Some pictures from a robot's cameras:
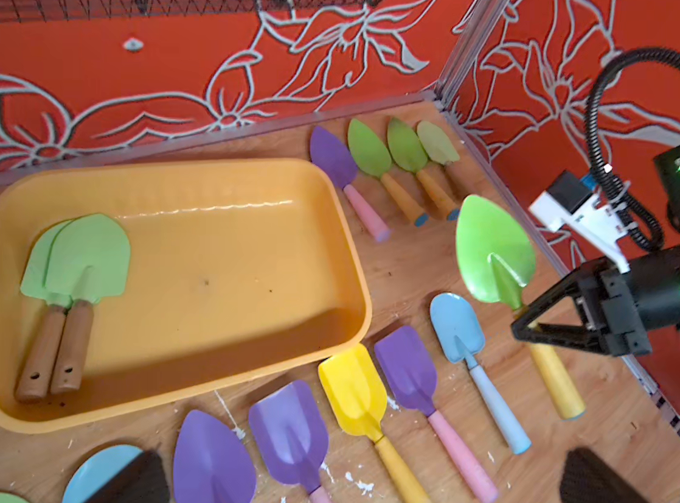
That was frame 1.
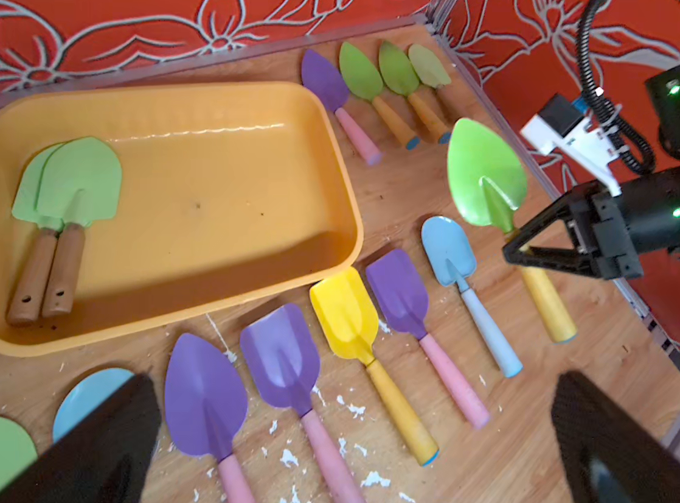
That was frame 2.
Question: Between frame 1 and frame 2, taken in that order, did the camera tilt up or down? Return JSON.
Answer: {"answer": "down"}

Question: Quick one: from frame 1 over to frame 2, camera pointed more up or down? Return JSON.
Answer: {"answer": "down"}

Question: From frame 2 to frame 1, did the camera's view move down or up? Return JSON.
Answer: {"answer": "up"}

